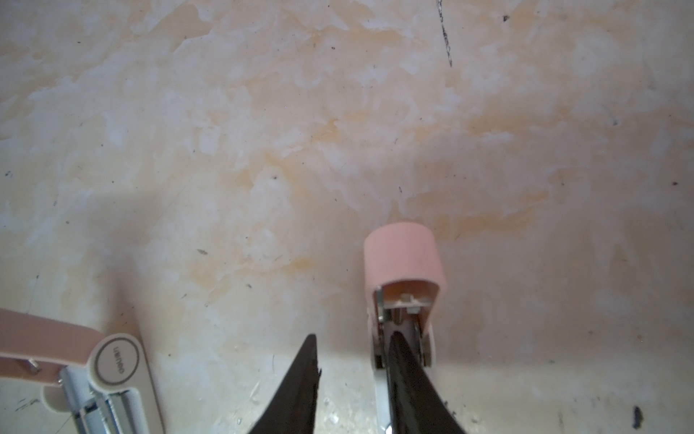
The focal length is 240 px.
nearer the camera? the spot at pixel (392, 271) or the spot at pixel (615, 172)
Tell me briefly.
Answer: Going with the spot at pixel (392, 271).
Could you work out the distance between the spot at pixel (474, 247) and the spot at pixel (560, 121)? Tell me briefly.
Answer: Close to 78mm.
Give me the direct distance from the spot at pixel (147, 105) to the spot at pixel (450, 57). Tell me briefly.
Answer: Approximately 189mm.
